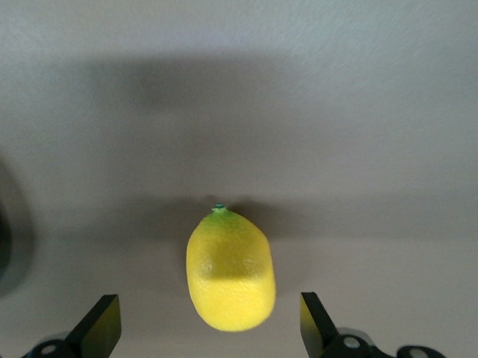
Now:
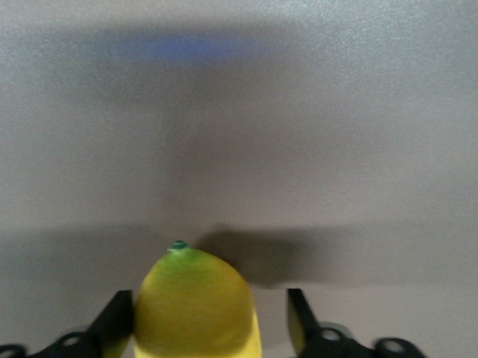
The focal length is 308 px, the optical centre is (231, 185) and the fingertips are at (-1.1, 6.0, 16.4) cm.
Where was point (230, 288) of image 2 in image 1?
[255, 235]
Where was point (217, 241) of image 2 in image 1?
[241, 208]
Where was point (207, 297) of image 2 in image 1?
[240, 238]
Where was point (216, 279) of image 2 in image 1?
[246, 228]
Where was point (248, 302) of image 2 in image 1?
[267, 247]
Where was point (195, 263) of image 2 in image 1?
[230, 218]
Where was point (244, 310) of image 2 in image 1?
[264, 251]
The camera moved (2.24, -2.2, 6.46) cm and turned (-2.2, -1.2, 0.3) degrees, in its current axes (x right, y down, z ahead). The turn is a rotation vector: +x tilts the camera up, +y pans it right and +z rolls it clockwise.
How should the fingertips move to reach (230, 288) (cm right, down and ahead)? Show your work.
Match in image 1: (255, 235)
Lens distortion: small
Corrected for the turn = (255, 235) rotated by (2.2, 1.2, -0.3) degrees = (262, 223)
Disparity in y = 223 − 288 = -65 px
Pixels from centre = 223 − 185 = 38 px
Depth = (focal length × move down − pixels from centre × move ahead) / disparity = (308 × (-2.2) − 38 × 6.46) / (-65) = (-677.6 − 245.48) / (-65) = -923.08 / (-65) = 14.2 cm
Right of the camera = (x − centre x) × depth / focal length = (230 − 231) × 14.2 / 308 = 0.0 cm
Down from the camera = (y − centre y) × depth / focal length = (288 − 185) × 14.2 / 308 = 4.7 cm
Offset = (right, down, depth) − fingertips = (0.0, 4.7, 14.2) − (-1.1, 6.0, 16.4) = (1.1, -1.3, -2.2) cm
If I closed now, would that point be between the fingertips? maybe
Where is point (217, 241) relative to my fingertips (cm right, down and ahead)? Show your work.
Match in image 1: (241, 208)
Lens distortion: small
Corrected for the turn = (241, 208) rotated by (2.2, 1.2, -0.3) degrees = (248, 196)
Disparity in y = 196 − 241 = -45 px
Pixels from centre = 196 − 185 = 11 px
Depth = (focal length × move down − pixels from centre × move ahead) / disparity = (308 × (-2.2) − 11 × 6.46) / (-45) = (-677.6 − 71.06) / (-45) = -748.66 / (-45) = 16.6 cm
Right of the camera = (x − centre x) × depth / focal length = (217 − 231) × 16.6 / 308 = -0.8 cm
Down from the camera = (y − centre y) × depth / focal length = (241 − 185) × 16.6 / 308 = 3.0 cm
Offset = (right, down, depth) − fingertips = (-0.8, 3.0, 16.6) − (-1.1, 6.0, 16.4) = (0.3, -3.0, 0.2) cm
If I closed now, would that point be between the fingertips? no
